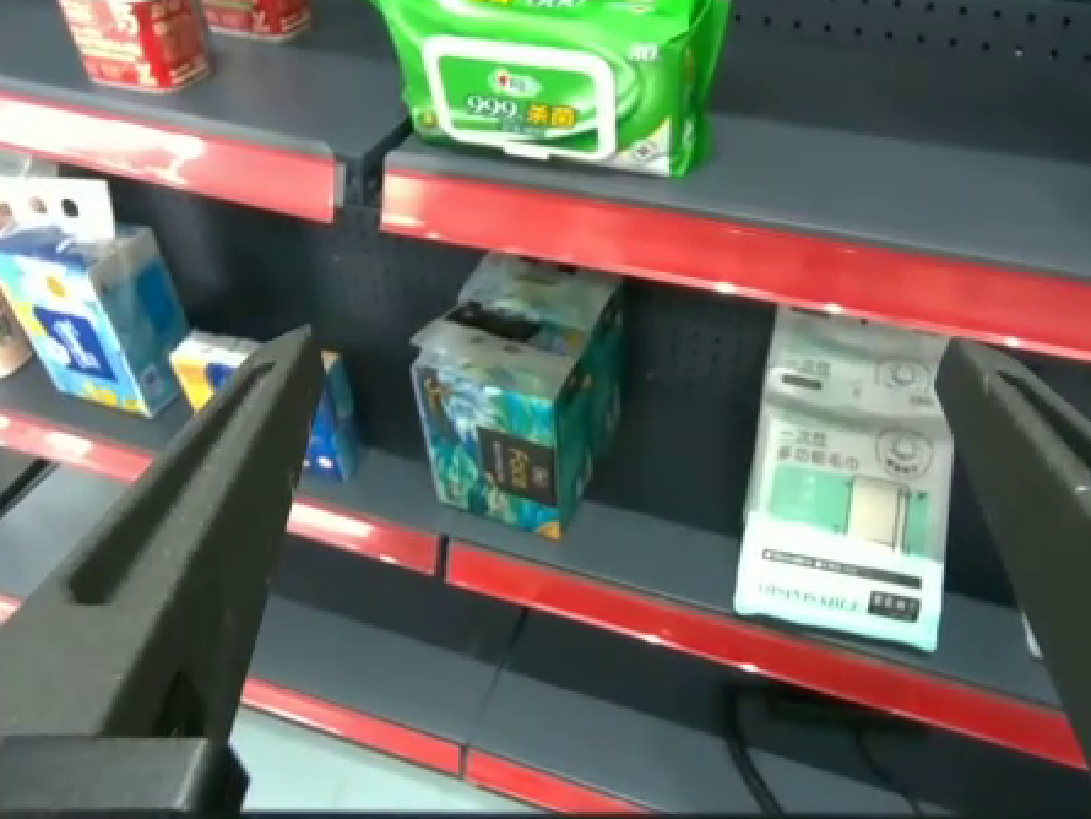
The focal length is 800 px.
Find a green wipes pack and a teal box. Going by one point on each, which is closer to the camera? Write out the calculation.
Green wipes pack: at (557, 57), depth: about 43.7 cm
Teal box: at (89, 288), depth: about 75.2 cm
Depths: 43.7 < 75.2
Answer: green wipes pack
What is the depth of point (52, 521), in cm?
118.0
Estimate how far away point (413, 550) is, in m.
0.77
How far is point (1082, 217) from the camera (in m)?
0.47
